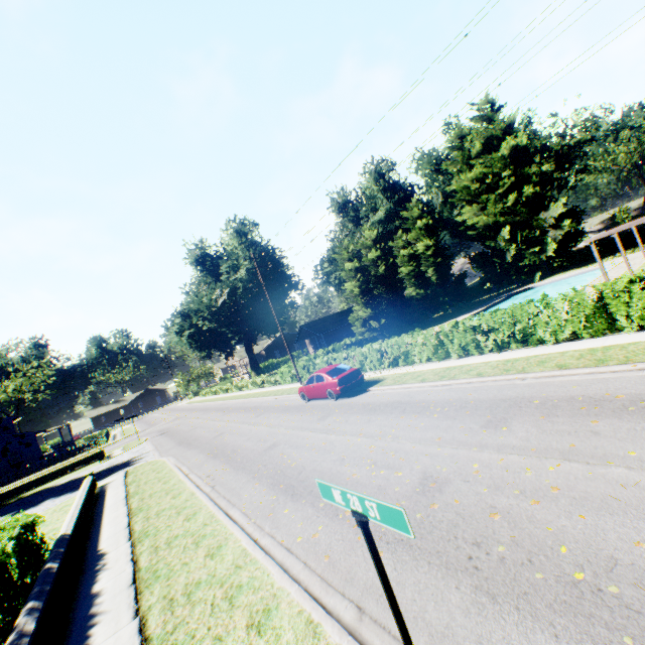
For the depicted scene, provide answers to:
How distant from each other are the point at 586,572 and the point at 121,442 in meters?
43.0

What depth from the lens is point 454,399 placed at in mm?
10602

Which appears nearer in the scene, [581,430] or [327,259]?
[581,430]

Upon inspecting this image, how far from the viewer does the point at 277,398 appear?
2548 cm

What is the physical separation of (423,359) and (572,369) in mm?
8039

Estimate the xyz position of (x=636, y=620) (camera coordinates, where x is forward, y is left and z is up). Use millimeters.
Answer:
(3037, -2956, -2805)

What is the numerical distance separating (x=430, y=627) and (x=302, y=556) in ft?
8.75

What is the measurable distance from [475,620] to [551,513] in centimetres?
197

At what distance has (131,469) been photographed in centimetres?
1878

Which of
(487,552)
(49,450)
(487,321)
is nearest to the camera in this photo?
(487,552)

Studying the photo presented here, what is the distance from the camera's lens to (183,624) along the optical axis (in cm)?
501

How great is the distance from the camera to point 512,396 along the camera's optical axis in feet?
29.9

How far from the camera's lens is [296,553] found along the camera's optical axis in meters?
5.87

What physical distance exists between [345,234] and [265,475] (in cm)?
5268

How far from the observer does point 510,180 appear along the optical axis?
40.4m

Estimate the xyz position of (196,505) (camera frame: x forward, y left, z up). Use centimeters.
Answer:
(962, 377, -545)

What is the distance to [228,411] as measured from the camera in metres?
28.7

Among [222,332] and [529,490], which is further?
[222,332]

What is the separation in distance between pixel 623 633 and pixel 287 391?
2424 cm

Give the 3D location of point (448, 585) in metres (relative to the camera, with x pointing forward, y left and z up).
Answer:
(4.12, -1.61, -3.35)

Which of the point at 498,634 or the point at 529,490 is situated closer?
the point at 498,634

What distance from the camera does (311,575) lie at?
5.18 m

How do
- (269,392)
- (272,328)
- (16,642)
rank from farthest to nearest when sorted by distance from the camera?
(272,328), (269,392), (16,642)
